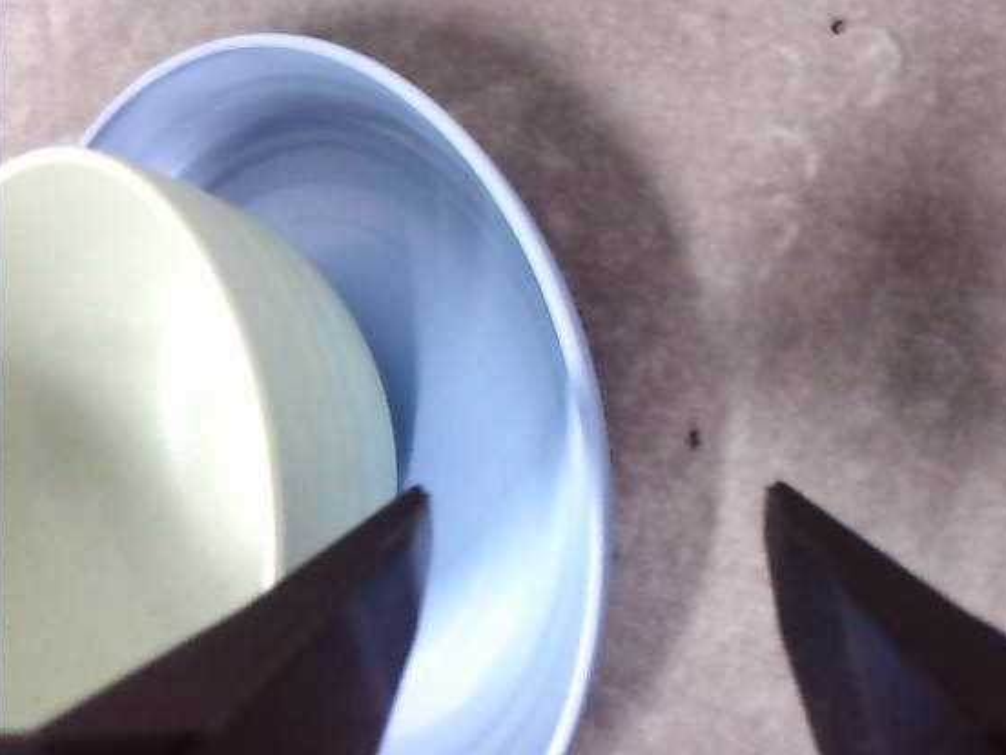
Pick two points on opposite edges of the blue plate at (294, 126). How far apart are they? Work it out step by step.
Real size ≈ 15.7 cm
Opposite edges: (237, 36), (577, 719)
Size in the image = sqrt((577 - 237)^2 + (719 - 36)^2) = 763 px
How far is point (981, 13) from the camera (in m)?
0.14
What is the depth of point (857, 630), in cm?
8.8
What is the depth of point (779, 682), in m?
0.15
